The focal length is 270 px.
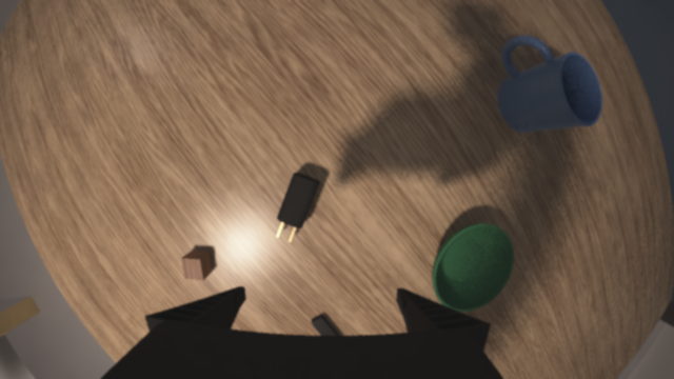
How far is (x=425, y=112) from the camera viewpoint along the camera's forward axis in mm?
265

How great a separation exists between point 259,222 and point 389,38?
23.6 centimetres

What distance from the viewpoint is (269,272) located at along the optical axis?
0.280 m

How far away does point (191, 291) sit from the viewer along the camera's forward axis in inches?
11.06

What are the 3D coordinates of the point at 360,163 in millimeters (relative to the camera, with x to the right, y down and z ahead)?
(23, -25, 269)

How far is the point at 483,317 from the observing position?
29.5cm

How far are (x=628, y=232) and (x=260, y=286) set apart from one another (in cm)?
61.7

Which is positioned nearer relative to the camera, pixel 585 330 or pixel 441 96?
pixel 441 96

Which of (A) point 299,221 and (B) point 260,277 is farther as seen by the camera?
(B) point 260,277

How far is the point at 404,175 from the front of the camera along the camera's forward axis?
0.271 metres

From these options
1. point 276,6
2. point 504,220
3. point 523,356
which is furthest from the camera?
point 523,356

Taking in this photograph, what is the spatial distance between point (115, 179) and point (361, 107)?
1.011ft

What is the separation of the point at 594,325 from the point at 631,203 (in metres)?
0.240

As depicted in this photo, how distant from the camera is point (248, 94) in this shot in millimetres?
258

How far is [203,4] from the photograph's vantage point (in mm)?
243

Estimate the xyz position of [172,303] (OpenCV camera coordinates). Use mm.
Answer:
(-208, 144, 283)

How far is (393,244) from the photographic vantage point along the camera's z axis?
279mm
